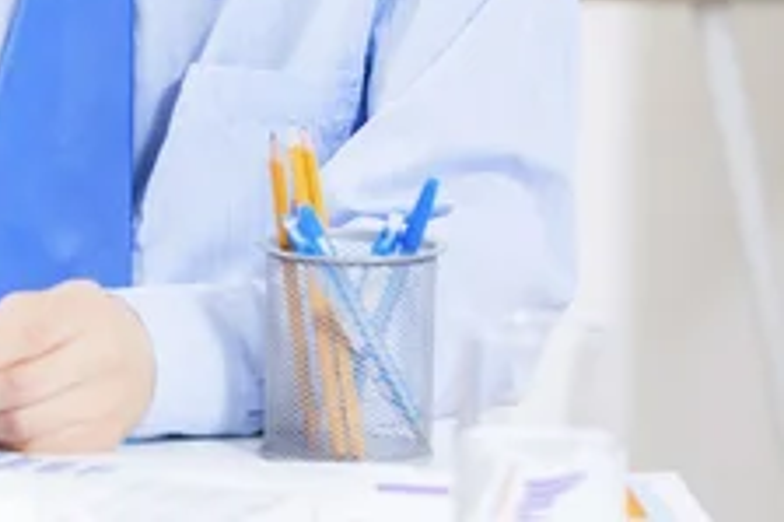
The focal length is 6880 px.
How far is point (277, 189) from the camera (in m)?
3.318
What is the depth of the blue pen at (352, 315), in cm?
330.2
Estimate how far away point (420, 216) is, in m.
3.306
